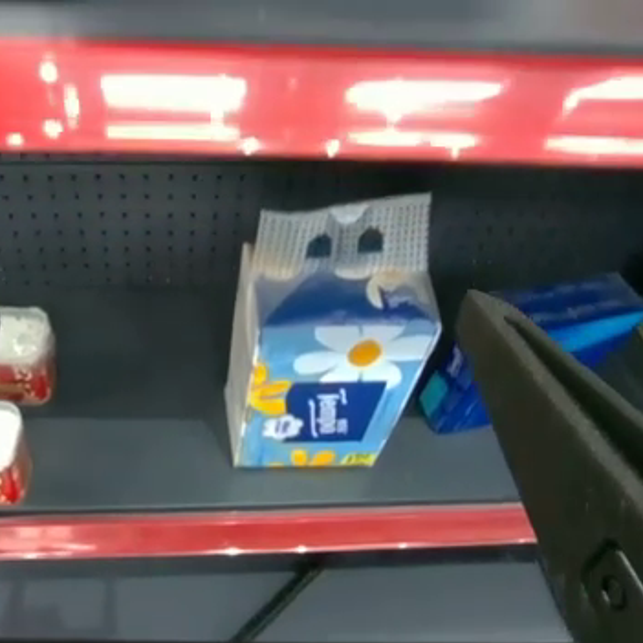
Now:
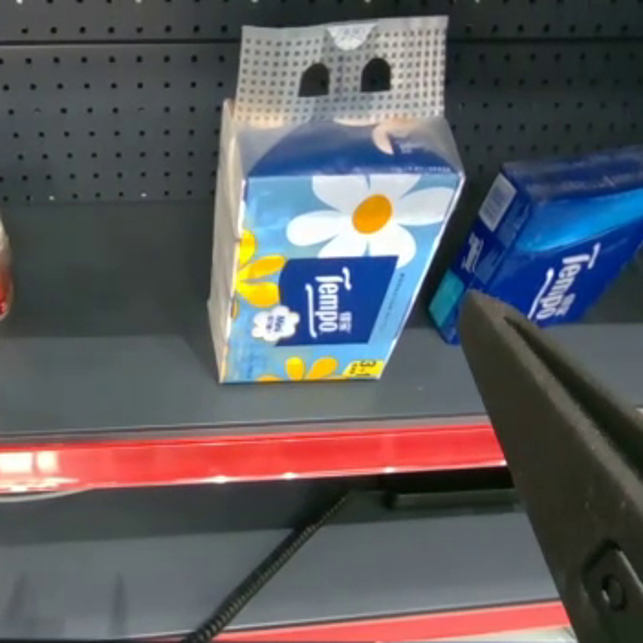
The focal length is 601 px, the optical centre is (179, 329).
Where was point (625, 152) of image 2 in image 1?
[589, 282]
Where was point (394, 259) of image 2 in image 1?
[383, 383]
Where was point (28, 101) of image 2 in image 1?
[72, 207]
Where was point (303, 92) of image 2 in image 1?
[309, 254]
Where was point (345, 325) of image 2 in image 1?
[342, 428]
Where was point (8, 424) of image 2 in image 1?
[53, 500]
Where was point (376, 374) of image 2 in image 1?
[369, 463]
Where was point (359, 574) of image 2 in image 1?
[356, 616]
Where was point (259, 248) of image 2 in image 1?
[270, 376]
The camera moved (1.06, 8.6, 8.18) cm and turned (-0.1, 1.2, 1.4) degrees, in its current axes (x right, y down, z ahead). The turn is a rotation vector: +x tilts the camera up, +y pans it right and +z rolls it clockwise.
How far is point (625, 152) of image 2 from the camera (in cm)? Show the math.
Same point in image 1: (589, 282)
Lens distortion: small
Corrected for the turn = (589, 282) rotated by (0.1, -1.2, -1.4) degrees = (570, 272)
Parallax in y = 272 - 152 = 120 px
Pixels from centre = 272 - 329 = -57 px
Depth = (focal length * move down - pixels from centre * move ahead) / parallax = (601 * 8.6 - (-57) * 8.18) / 120 = (5168.6 - (-466.26)) / 120 = 5634.86 / 120 = 47.0 cm
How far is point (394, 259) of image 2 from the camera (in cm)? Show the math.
Same point in image 1: (383, 383)
Lens distortion: small
Corrected for the turn = (383, 383) rotated by (0.1, -1.2, -1.4) degrees = (370, 377)
Parallax in y = 377 - 259 = 118 px
Pixels from centre = 377 - 329 = 48 px
Depth = (focal length * move down - pixels from centre * move ahead) / parallax = (601 * 8.6 - 48 * 8.18) / 118 = (5168.6 - 392.64) / 118 = 4775.96 / 118 = 40.5 cm
